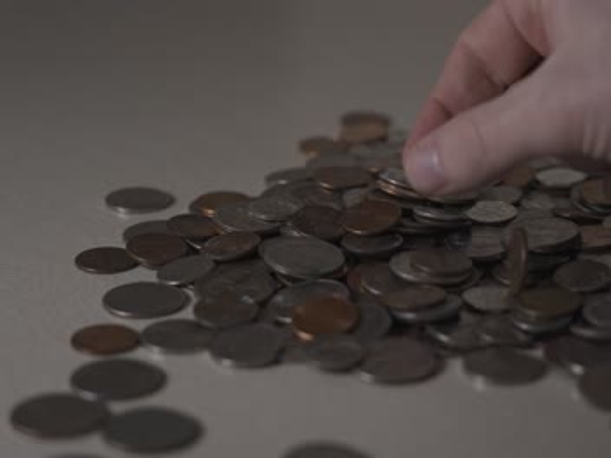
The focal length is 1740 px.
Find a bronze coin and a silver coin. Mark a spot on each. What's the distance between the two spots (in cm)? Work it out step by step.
Bronze coin: pixel (105, 339), depth ≈ 47.1 cm
Silver coin: pixel (117, 379), depth ≈ 45.1 cm
Offset across the image ≈ 1.1 cm
Depth offset = 47.1 - 45.1 = 2.0 cm
Straight-line distance = sqrt(offset across the image^2 + depth offset^2) = sqrt(1.1^2 + 2.0^2) = 2.3 cm
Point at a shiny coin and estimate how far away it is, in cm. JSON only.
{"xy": [58, 417], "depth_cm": 43.6}
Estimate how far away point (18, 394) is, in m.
0.45
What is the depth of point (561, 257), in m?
0.51
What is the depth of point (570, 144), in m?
0.48
